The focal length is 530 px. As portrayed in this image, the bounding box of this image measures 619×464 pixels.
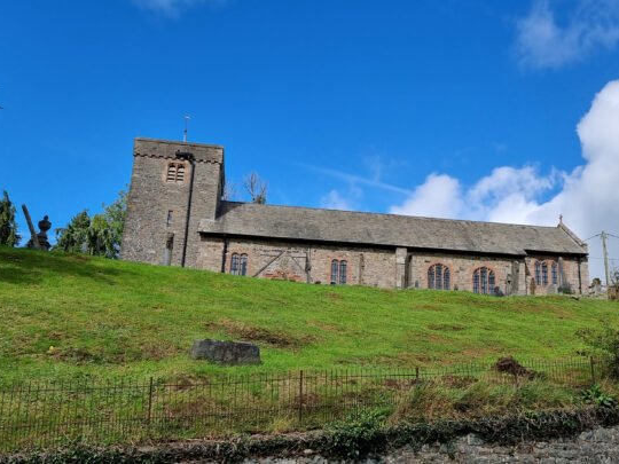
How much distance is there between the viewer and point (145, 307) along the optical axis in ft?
66.6

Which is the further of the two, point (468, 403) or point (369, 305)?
point (369, 305)

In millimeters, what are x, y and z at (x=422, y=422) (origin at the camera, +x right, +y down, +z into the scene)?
(2328, 3946, 11080)

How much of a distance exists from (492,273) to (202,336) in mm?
29199

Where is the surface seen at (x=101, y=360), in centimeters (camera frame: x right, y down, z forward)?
(-587, 362, 1453)

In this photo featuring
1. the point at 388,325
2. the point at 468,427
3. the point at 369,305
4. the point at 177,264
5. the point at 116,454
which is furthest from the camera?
the point at 177,264

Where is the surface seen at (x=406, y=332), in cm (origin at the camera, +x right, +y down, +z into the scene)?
(389, 408, 2157)

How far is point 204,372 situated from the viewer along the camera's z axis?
13603mm

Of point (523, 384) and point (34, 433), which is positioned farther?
point (523, 384)

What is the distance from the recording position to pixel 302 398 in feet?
35.8

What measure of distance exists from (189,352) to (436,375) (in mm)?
7054

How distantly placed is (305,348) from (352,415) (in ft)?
23.0

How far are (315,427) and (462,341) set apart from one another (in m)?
12.1

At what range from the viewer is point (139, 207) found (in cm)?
3826

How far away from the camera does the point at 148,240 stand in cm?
3768

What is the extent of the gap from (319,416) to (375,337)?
9.89m

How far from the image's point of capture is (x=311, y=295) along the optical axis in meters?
27.8

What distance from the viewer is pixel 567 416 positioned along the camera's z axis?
12573mm

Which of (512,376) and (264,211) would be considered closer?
(512,376)

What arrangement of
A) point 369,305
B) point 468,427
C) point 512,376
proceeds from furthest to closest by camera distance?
1. point 369,305
2. point 512,376
3. point 468,427

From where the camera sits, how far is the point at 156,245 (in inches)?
1479

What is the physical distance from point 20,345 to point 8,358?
0.95 meters

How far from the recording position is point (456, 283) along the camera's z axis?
132 feet
